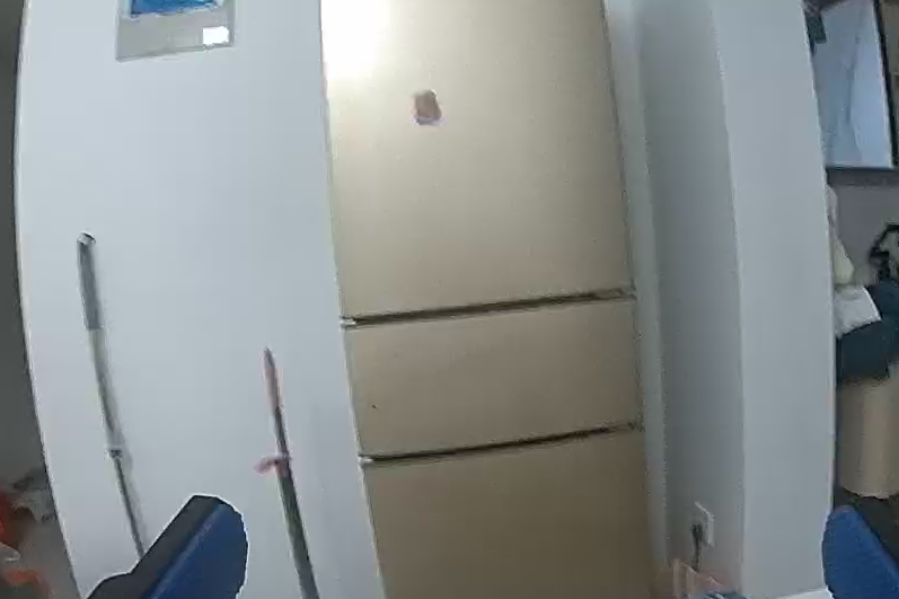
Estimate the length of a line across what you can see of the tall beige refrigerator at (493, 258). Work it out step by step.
Real span ≈ 51.3 cm
Edge pixels: (339, 272), (626, 246)
Span in pixels = √((626 - 339)² + (272 - 246)²) = 288 px
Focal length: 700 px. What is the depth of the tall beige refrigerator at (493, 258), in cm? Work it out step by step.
Depth = focal length × real span / span in pixels = 700 × 51.3 / 288 = 124.7 cm
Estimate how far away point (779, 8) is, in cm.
137.8
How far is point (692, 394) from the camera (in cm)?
166.8
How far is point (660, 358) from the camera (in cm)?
183.7
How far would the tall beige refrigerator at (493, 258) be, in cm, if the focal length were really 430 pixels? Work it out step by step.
Depth = focal length × real span / span in pixels = 430 × 51.3 / 288 = 76.6 cm
